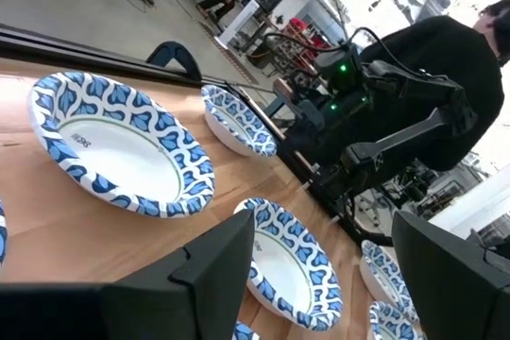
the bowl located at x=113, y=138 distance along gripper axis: 23.1 centimeters
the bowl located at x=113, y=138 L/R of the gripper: Left
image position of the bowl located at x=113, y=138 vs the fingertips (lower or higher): Higher
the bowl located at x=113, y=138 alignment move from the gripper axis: 21.8 centimeters left, then 2.3 centimeters down
